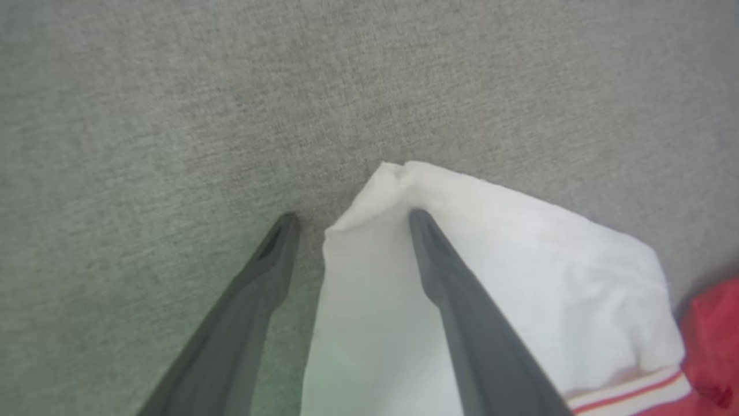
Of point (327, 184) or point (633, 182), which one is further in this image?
point (633, 182)

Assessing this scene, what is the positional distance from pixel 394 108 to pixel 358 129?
0.054ft

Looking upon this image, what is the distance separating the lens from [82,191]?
0.309ft

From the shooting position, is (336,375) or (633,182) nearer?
(336,375)

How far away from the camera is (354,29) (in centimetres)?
10.9

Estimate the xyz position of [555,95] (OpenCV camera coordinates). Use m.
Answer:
(0.081, -0.045, 0.121)

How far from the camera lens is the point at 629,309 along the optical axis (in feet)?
0.425

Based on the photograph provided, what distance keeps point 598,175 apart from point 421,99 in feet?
0.291

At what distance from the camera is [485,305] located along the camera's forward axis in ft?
0.220

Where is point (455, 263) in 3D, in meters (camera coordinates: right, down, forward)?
(0.025, 0.019, 0.080)

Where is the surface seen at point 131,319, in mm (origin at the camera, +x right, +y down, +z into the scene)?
(-83, 43, 96)

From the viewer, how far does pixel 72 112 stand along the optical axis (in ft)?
0.308

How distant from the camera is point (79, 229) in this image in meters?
0.094

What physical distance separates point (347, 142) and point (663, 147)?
6.05 inches

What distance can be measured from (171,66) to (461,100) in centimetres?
10.9

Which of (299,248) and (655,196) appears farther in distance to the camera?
(655,196)

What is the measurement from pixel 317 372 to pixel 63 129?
12.6 centimetres

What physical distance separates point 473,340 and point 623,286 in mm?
118

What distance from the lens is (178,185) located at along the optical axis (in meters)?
0.099

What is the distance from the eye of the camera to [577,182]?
0.123 metres

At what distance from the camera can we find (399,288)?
4.48 inches
